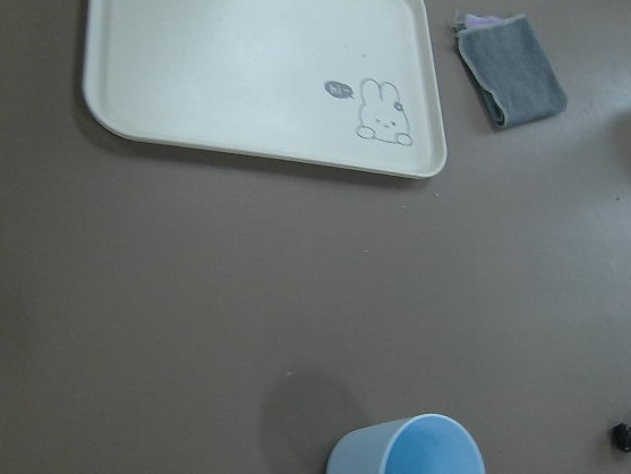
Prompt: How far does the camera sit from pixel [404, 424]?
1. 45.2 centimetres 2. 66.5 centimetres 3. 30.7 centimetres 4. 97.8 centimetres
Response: 3

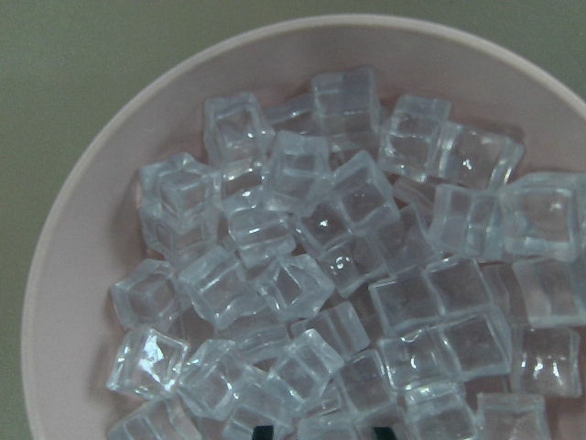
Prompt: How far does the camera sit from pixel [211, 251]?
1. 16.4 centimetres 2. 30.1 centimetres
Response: 1

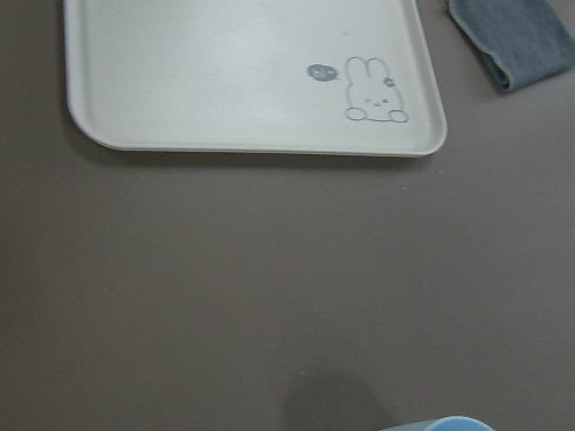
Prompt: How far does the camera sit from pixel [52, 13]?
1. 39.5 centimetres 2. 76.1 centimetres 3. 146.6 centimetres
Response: 1

